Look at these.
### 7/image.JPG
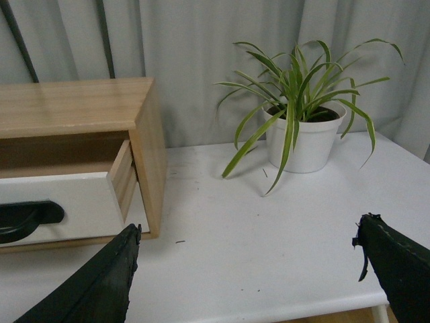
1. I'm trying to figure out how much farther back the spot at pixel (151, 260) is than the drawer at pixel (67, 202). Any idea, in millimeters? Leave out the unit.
147
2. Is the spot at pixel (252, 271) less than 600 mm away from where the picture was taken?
Yes
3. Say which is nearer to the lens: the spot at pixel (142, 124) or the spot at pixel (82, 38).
spot at pixel (142, 124)
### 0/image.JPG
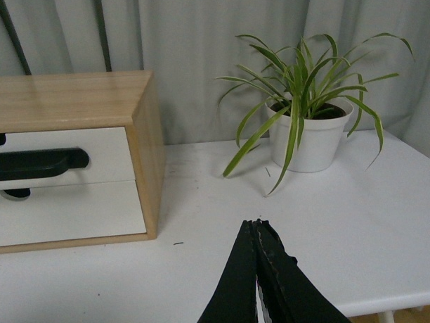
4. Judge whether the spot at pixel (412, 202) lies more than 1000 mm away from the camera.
No
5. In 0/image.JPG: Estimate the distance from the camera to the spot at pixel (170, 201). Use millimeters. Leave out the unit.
537
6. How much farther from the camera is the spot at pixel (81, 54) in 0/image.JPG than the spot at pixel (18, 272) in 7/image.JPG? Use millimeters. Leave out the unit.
172
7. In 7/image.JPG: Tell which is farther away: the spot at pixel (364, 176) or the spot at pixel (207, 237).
spot at pixel (364, 176)
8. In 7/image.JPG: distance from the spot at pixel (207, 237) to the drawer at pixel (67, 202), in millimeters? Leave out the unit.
245
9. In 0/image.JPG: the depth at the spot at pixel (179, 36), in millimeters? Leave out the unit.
587
